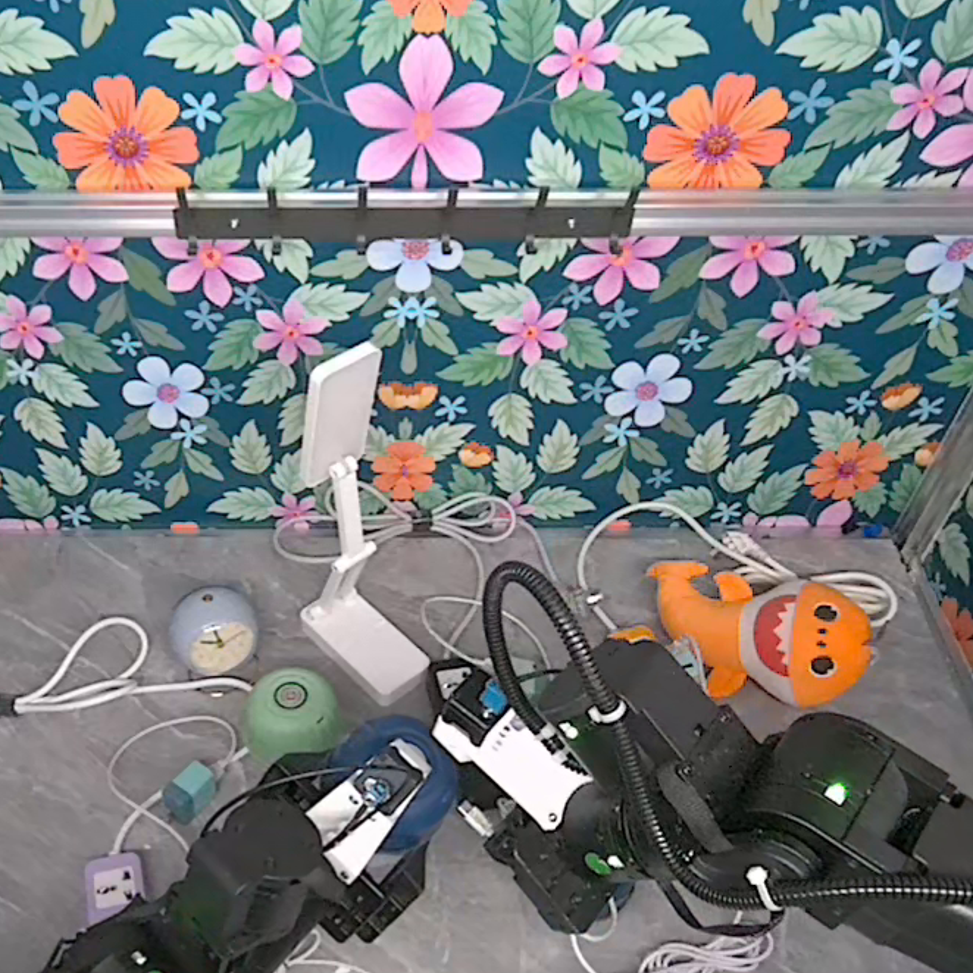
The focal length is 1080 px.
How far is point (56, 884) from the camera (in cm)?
95.4
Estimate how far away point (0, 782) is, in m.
1.028
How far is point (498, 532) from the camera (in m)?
1.234
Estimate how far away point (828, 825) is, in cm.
45.1
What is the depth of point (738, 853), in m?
0.470
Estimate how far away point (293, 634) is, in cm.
113.8
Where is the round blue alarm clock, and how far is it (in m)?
(213, 629), 1.043 m
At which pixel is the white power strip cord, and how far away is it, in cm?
(747, 554), 117.9 cm
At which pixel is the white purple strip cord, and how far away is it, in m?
(105, 662), 1.116 m
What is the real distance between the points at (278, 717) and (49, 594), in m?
0.386
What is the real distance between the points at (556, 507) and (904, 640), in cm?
39.4
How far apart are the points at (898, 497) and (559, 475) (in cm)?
40.0
